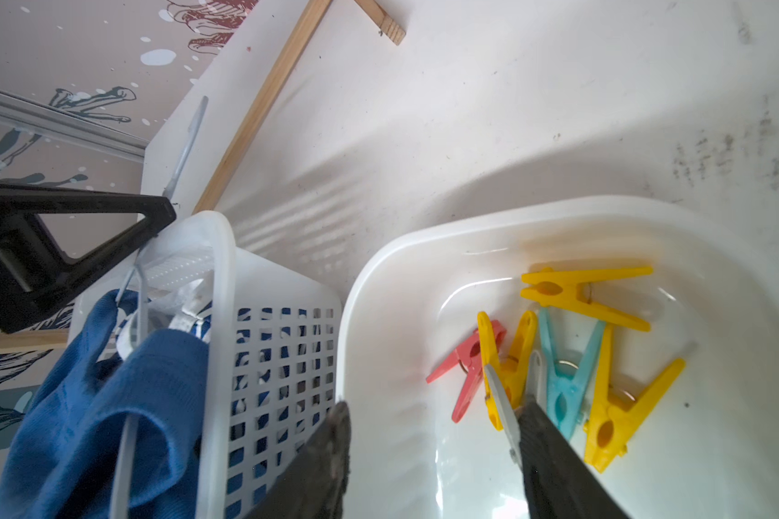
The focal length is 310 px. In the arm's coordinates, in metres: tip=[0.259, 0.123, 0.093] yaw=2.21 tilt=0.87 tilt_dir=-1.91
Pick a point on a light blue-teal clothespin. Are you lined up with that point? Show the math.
Light blue-teal clothespin: at (569, 387)
Where the gripper would land if lowered vertically: (494, 389)
Error right in the picture ≈ 0.026 m
Error up in the picture ≈ 0.000 m
Picture right, in the arm's axes = (cos(yaw), sin(yaw)) = (cos(2.21), sin(2.21)) = (-0.597, 0.803)
Picture up, in the arm's axes = (-sin(yaw), cos(yaw)) = (-0.803, -0.597)
Move = error right × picture right + error up × picture up = 0.026 × (-0.597, 0.803) + 0.000 × (-0.803, -0.597) = (-0.016, 0.021) m
Target = tip + move = (0.259, 0.123) + (-0.016, 0.021) = (0.243, 0.144) m
Distance to move = √((-0.016)² + 0.021²) = 0.026 m
Lined up (within 0.02 m)? 0.026 ≥ 0.02, so no
